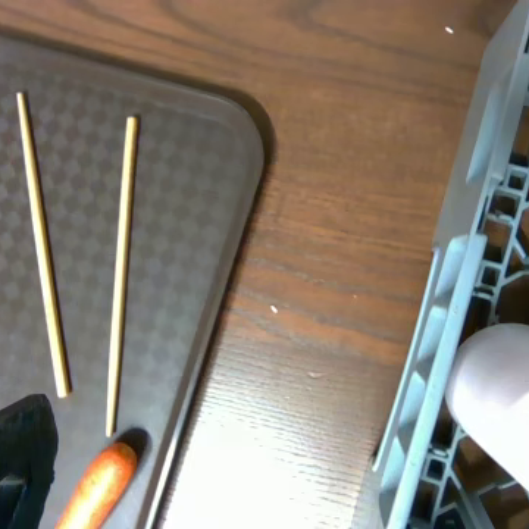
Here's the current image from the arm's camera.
Question: the depth at the chopstick located at (37, 210), in inches? No need to be exact. Leave out the unit.
Answer: 15

Question: The chopstick located at (37, 210) is on the left or the right of the end effector?
Answer: left

